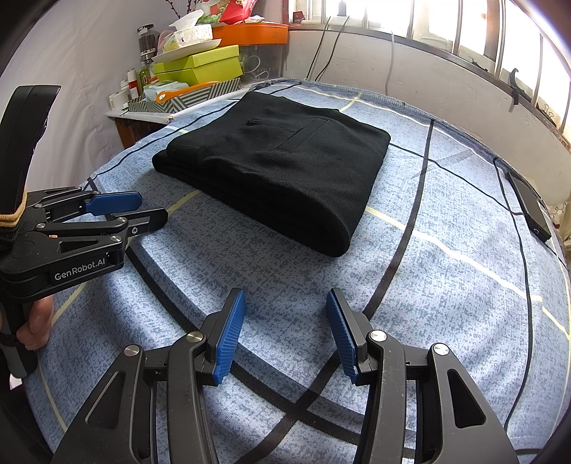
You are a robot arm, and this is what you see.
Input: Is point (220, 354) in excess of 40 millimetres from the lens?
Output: yes
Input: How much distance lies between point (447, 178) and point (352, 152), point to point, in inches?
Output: Approximately 5.8 inches.
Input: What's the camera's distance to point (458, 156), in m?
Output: Roughly 0.259 metres from the viewpoint.
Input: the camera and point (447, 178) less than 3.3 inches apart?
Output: no
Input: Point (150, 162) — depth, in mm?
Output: Depth: 219 millimetres.
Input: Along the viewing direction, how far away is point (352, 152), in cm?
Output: Around 17.9 centimetres.
